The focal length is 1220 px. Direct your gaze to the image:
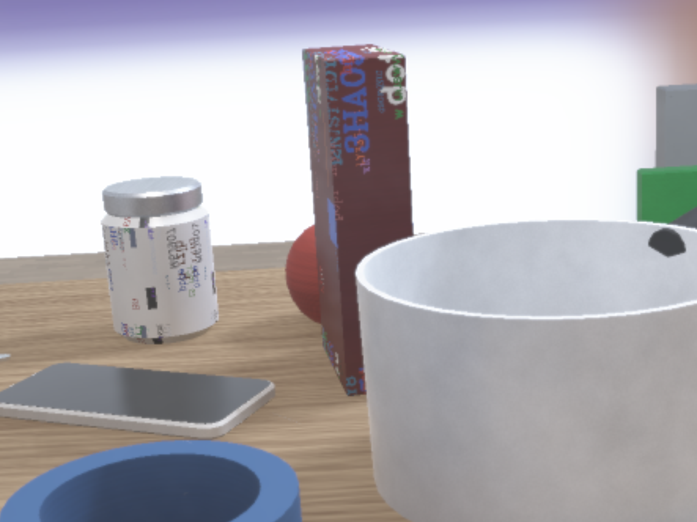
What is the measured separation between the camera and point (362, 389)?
647 millimetres

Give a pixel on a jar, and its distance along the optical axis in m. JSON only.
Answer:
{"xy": [159, 260], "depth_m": 0.742}

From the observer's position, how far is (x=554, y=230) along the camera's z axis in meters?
0.598

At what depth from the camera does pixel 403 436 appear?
489mm

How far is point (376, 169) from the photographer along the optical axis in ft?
2.038

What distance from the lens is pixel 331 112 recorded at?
61.1 cm

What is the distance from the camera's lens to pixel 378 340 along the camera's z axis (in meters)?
0.492

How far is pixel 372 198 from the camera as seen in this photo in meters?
0.624

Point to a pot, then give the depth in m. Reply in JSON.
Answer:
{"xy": [575, 389], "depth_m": 0.444}

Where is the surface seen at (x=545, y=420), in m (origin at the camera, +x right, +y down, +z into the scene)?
(0.073, 0.059, 0.449)

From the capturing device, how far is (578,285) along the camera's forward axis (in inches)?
23.68
